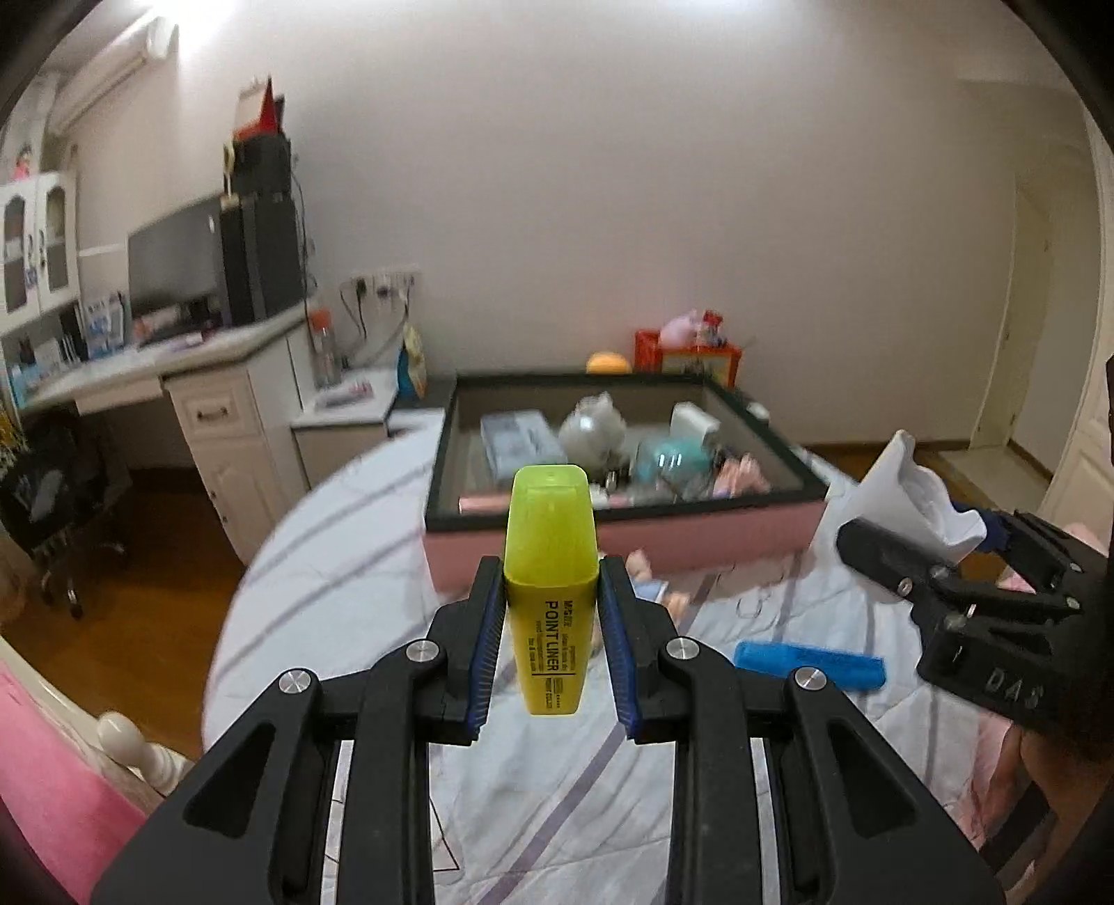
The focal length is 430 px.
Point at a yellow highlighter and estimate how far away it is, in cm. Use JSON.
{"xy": [552, 592], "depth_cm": 10.6}
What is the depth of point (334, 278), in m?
1.24
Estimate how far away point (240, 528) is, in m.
1.06
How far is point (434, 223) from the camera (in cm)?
119.9
